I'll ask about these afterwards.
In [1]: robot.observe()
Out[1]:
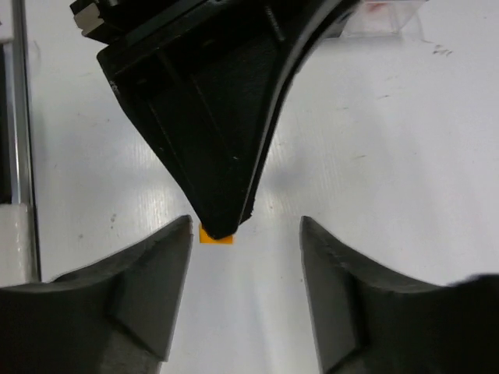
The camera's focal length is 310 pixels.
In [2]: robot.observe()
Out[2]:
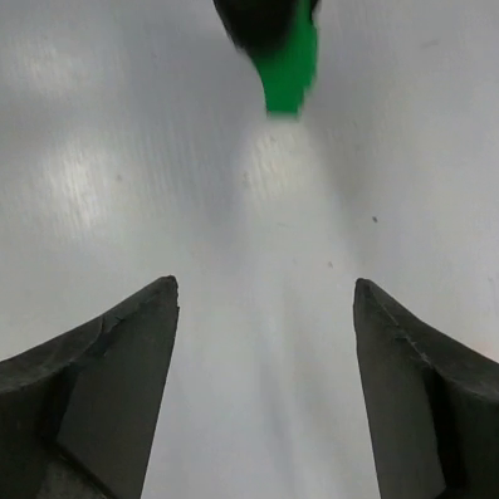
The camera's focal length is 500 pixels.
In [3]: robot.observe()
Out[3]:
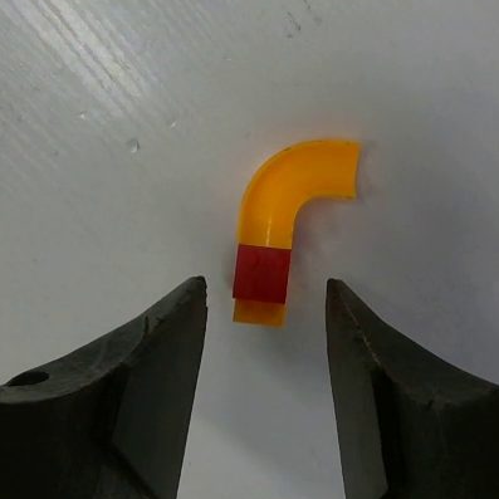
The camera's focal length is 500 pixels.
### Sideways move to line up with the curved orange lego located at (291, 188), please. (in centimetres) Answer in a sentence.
The TCP must translate sideways to align with the curved orange lego located at (291, 188), by 0.8 cm to the right.

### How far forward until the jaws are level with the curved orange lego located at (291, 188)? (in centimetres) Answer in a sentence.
Projected onto the approach axis, the distance from the fingertips to the curved orange lego located at (291, 188) comes to 1.7 cm.

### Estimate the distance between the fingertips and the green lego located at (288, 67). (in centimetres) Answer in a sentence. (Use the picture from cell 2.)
The gap between the jaw tips and the green lego located at (288, 67) is about 6.5 cm.

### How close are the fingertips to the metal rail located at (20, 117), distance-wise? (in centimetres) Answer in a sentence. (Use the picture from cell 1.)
The gap between the jaw tips and the metal rail located at (20, 117) is about 36.2 cm.

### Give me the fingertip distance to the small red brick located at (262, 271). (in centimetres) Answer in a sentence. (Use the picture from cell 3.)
Measured at the fingertips, my distance to the small red brick located at (262, 271) is 0.7 cm.

